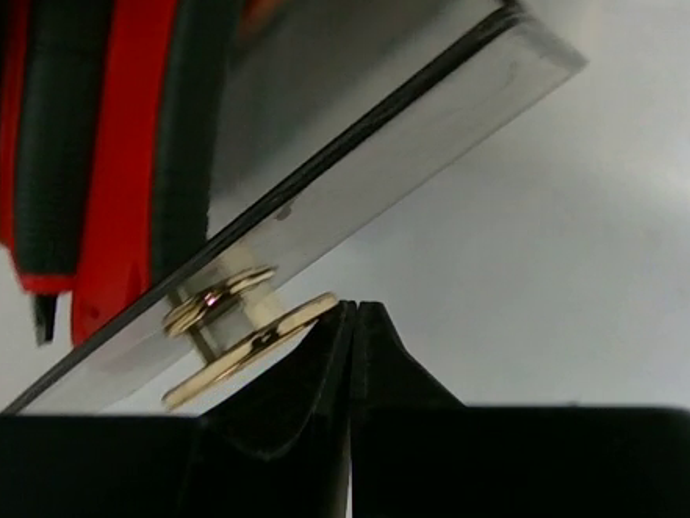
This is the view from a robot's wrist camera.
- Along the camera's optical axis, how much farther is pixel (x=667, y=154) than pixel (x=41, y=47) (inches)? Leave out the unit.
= 2
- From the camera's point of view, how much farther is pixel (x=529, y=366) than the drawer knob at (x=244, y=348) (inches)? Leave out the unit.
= 4
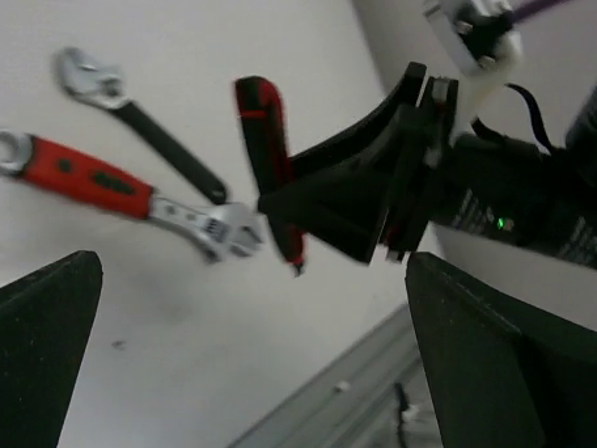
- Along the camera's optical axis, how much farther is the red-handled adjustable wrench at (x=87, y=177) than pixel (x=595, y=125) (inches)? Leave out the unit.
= 5
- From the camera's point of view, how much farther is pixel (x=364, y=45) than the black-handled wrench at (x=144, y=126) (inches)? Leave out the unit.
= 14
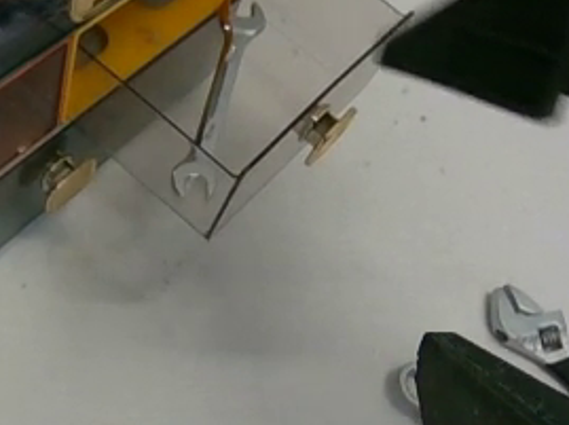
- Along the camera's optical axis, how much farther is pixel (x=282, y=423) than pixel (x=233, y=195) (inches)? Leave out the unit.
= 3
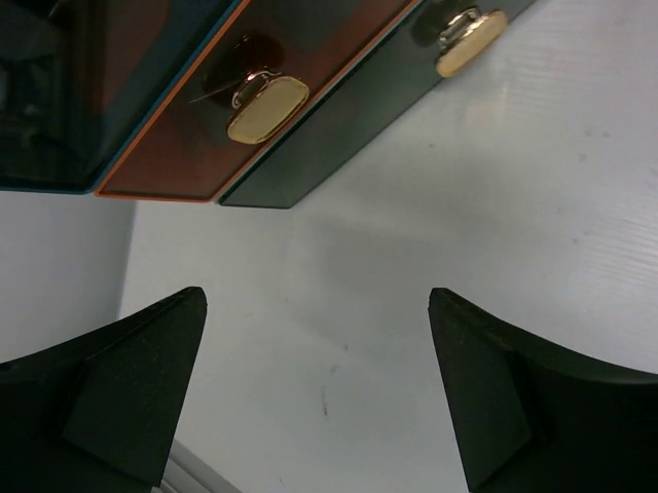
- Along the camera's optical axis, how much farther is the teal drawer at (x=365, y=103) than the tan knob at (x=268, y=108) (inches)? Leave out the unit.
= 2
